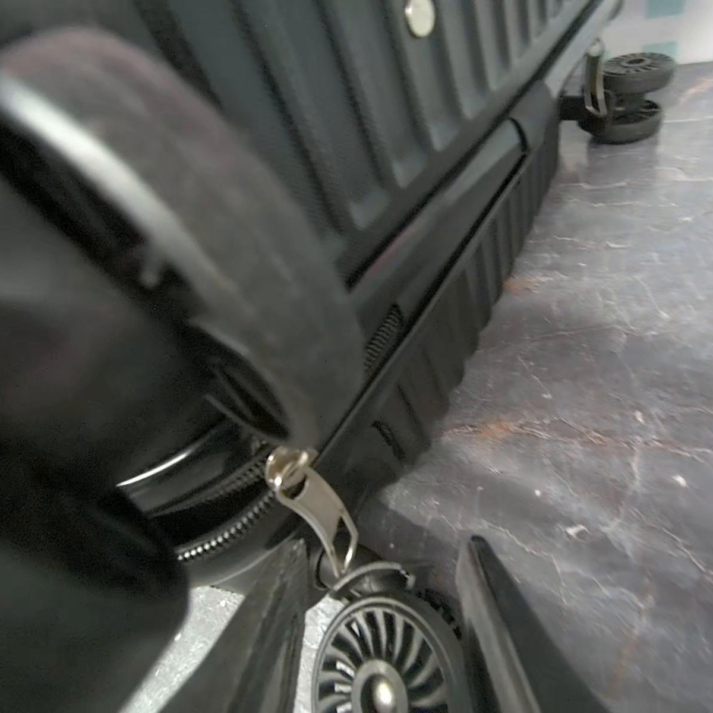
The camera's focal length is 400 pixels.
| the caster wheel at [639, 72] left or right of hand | Right |
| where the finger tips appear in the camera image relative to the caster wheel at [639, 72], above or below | Below |
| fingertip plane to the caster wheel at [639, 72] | 28.6 cm |
